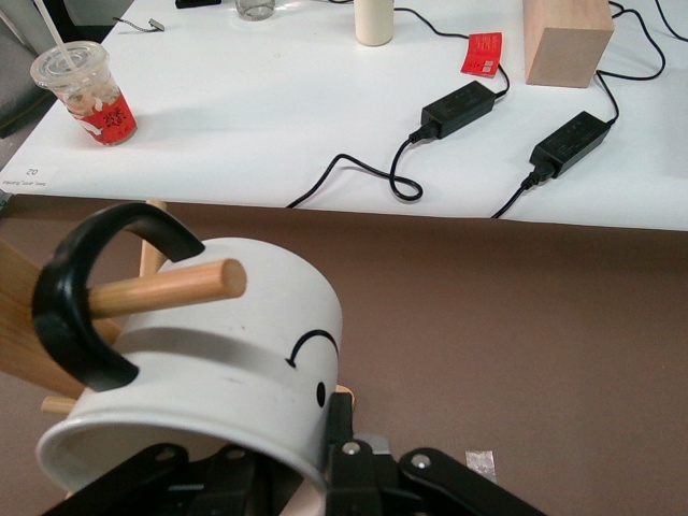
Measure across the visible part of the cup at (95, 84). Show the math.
Actual size ≈ 8.3 cm
Opposite edges: (70, 111), (109, 70)
Apparent size = sqrt((109 - 70)^2 + (111 - 70)^2) = 57 px
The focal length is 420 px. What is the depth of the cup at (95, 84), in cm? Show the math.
Distance from the camera = focal length * actual size / apparent size = 420 * 8.3 / 57 = 61.2 cm
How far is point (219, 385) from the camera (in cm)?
11.8
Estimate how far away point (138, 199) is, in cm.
58.9
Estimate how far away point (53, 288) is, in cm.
10.2
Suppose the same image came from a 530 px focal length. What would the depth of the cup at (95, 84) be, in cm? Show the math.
Distance from the camera = focal length * actual size / apparent size = 530 * 8.3 / 57 = 77.2 cm
